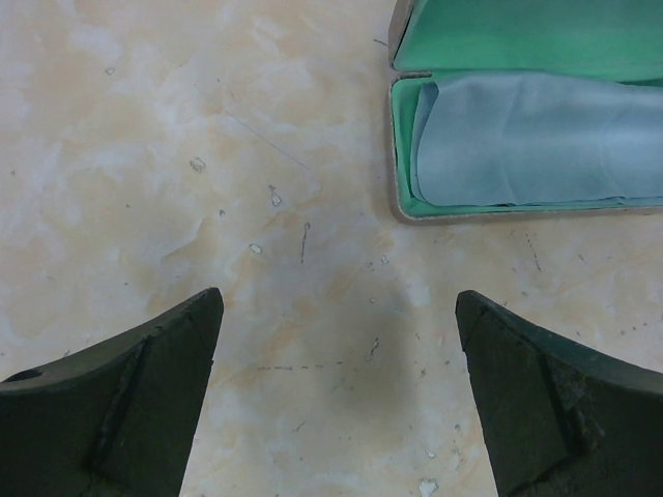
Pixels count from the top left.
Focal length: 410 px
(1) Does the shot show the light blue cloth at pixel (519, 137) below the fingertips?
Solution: no
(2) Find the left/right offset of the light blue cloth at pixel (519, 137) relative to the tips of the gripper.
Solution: right: 0.081 metres
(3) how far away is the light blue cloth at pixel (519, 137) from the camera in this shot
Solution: 0.183 metres
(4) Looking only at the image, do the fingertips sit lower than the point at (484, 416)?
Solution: no
